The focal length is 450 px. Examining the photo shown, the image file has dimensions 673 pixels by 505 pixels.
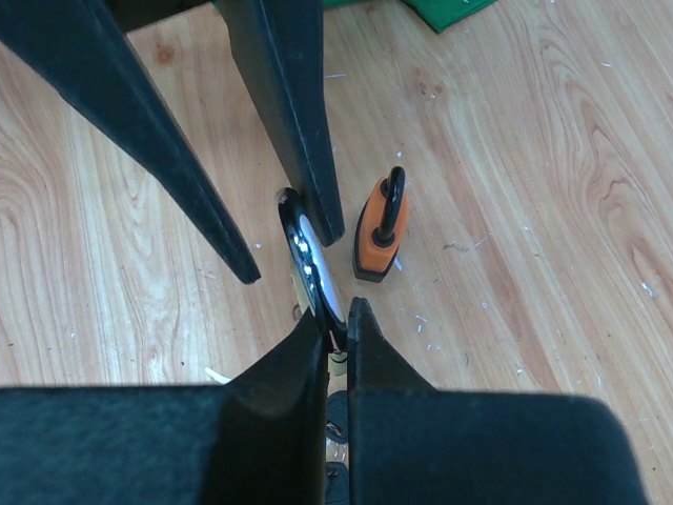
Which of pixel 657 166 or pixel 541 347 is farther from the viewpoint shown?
pixel 657 166

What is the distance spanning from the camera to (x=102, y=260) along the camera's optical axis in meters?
0.248

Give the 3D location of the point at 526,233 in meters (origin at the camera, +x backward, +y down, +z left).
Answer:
(-0.266, -0.012, -0.115)

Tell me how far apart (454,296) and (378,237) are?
0.070 metres

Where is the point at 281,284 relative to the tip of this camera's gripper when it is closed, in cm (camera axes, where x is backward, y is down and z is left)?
(-9.9, -0.1, 3.2)

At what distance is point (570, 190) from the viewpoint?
277 millimetres

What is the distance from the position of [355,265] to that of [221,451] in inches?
8.13

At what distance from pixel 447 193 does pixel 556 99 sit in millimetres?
111

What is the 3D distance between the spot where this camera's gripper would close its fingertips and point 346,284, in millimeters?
101

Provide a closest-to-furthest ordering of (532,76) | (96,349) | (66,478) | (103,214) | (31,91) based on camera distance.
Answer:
(66,478)
(96,349)
(103,214)
(31,91)
(532,76)

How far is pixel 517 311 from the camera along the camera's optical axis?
0.251 metres

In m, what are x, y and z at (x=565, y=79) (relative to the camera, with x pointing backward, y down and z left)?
(-0.305, -0.121, -0.160)

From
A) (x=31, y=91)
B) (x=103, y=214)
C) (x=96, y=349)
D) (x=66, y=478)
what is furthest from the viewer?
(x=31, y=91)

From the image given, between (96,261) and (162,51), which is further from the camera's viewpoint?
(162,51)

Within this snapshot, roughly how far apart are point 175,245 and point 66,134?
0.096 m

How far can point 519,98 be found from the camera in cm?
29.7

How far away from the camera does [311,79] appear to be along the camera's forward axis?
0.318 ft

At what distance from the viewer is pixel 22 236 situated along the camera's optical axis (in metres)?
0.249

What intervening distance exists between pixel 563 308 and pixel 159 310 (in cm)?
22.3

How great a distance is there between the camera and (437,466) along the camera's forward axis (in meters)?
0.030

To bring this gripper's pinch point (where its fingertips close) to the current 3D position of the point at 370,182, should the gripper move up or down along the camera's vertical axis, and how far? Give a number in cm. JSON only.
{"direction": "up", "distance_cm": 6.1}

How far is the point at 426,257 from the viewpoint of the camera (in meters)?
0.258

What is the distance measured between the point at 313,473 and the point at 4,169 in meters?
0.275

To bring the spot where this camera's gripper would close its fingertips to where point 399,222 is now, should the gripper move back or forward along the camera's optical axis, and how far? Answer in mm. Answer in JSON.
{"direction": "forward", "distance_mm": 64}

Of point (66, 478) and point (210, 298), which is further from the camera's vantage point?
point (210, 298)

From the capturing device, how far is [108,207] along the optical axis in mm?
257

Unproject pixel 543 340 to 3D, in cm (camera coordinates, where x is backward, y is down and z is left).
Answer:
(-24.6, 4.9, -11.6)
